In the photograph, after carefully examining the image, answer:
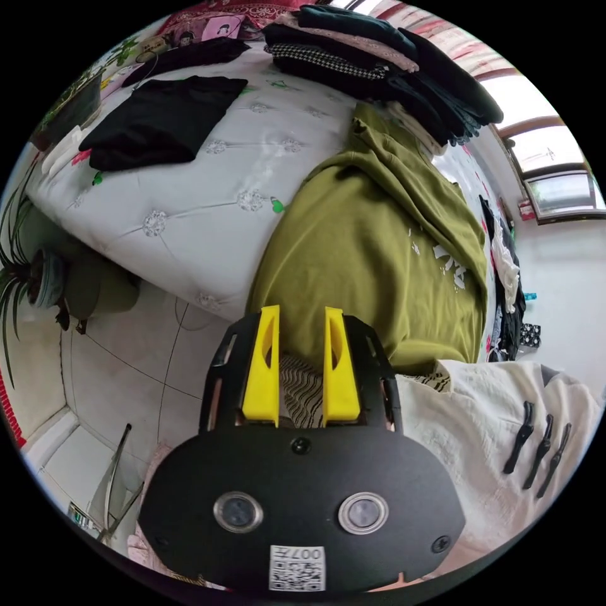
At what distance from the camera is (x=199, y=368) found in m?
1.087

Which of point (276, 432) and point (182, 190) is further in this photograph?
point (182, 190)

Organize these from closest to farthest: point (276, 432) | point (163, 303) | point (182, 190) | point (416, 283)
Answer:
point (276, 432) → point (182, 190) → point (416, 283) → point (163, 303)

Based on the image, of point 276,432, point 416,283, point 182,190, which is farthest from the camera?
point 416,283

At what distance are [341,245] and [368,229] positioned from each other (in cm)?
6.8

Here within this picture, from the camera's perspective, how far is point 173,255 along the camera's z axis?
20.1 centimetres

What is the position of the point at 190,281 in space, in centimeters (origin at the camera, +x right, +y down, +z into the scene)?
(-16.2, -3.6, 22.0)

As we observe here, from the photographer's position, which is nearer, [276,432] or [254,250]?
[276,432]

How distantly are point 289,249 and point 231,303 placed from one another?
0.113m

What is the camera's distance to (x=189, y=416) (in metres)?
1.029

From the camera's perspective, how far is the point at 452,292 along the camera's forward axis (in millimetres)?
400

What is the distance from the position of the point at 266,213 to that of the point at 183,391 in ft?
4.530

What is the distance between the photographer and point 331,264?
0.264 meters

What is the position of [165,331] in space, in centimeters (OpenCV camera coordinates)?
(-97.1, 16.8, 100.3)

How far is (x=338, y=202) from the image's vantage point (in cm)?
27.7

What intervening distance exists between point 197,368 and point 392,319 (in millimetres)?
1287

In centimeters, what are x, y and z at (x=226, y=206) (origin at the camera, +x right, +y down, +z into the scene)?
(-11.4, -14.6, 22.0)

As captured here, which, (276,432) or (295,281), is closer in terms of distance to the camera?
(276,432)

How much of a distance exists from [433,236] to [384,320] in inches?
11.37

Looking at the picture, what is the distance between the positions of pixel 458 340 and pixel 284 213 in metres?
0.545

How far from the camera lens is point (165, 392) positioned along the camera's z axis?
97.6cm

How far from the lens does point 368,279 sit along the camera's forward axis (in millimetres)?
277

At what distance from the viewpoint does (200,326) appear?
109.8cm
